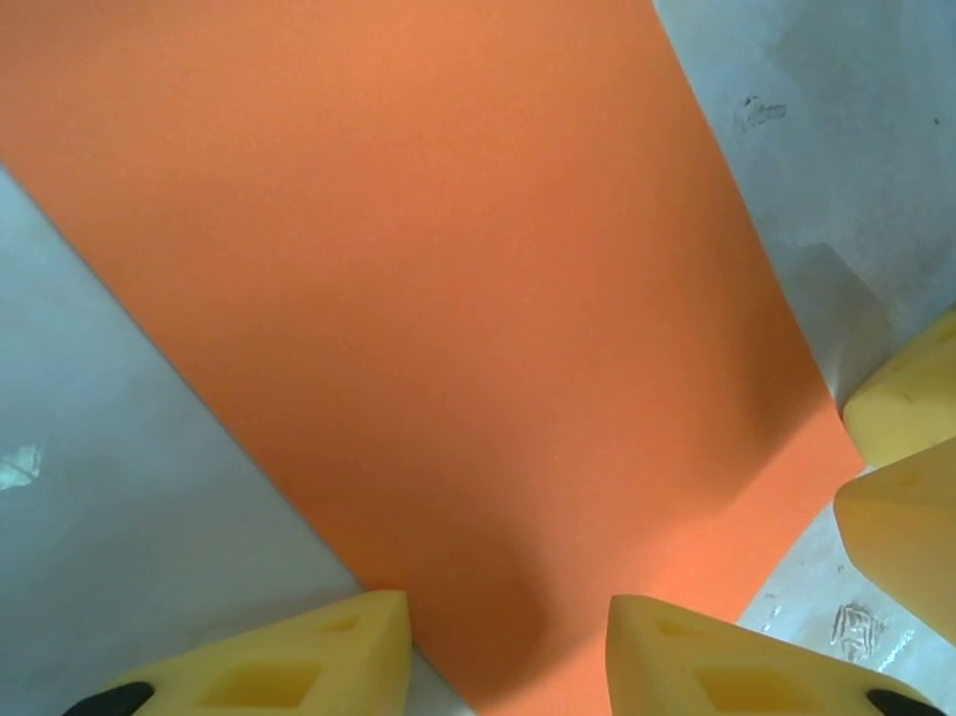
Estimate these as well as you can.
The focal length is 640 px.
[request] the move, not forward, that aims the claw at the paper near 433,290?
[reply] 0.4 in to the left, 1.7 in up
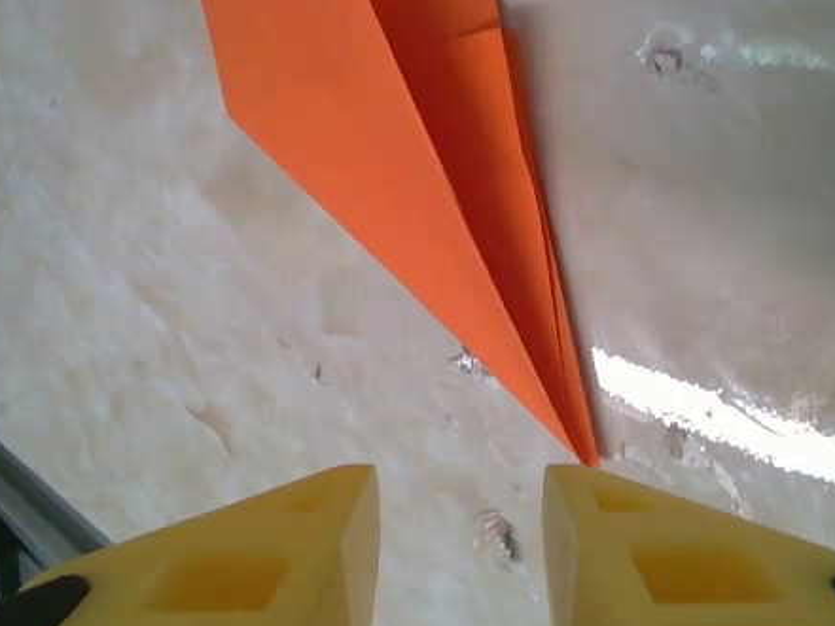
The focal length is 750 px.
[request] the move, not forward, that aims the claw at the plane near 364,78?
[reply] 0.9 in to the left, 1.0 in up
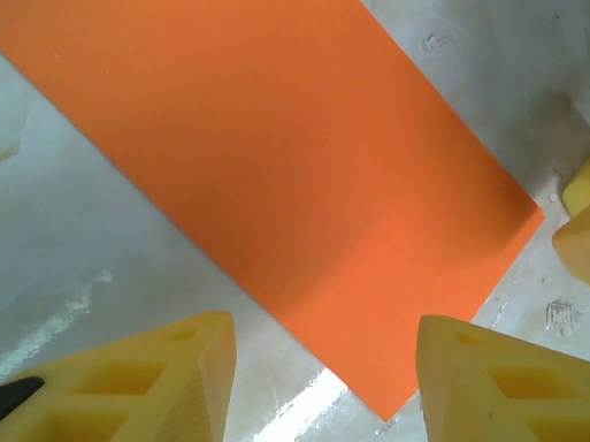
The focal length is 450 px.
[request] the move, not forward, that aims the claw at the sheet near 262,131?
[reply] 0.8 in to the left, 0.8 in up
